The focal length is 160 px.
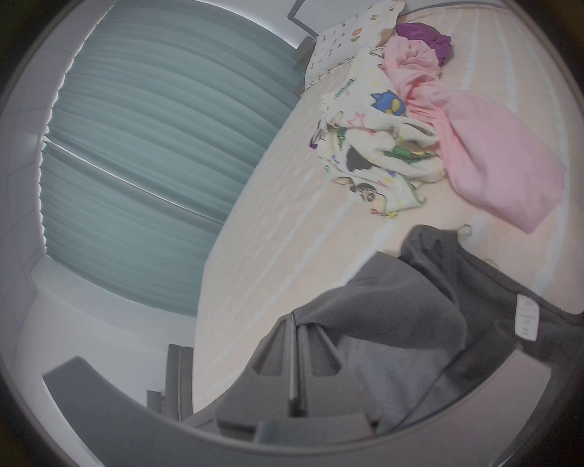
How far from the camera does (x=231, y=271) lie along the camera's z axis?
0.531 m

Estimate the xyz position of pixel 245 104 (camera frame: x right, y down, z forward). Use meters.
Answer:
(-0.367, -1.039, 1.017)

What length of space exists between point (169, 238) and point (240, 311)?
1.473 meters

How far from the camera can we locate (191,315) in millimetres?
1915

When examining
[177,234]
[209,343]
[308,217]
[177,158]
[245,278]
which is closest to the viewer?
[308,217]

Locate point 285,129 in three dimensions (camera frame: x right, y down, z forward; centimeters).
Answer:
(-3.2, -57.6, 77.1)

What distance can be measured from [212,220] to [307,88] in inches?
52.54

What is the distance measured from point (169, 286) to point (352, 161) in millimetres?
2231

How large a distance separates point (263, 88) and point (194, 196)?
108.7 cm

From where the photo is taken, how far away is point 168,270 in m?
1.483

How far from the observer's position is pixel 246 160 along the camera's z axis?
1.245 metres

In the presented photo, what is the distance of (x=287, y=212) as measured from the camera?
14.07 inches

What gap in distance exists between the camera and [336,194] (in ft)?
0.808

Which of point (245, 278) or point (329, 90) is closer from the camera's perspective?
point (245, 278)

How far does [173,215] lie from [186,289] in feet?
3.254

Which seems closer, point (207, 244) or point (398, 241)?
point (398, 241)

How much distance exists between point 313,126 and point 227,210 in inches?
45.99

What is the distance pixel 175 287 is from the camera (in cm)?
161.6

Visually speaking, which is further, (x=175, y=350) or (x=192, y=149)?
(x=175, y=350)

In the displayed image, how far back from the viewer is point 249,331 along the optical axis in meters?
0.288

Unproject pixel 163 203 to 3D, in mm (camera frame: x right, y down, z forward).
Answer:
(-1153, -271, 1164)

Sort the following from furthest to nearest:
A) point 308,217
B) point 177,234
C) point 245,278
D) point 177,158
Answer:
point 177,234
point 177,158
point 245,278
point 308,217

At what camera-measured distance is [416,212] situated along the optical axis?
5.32 inches
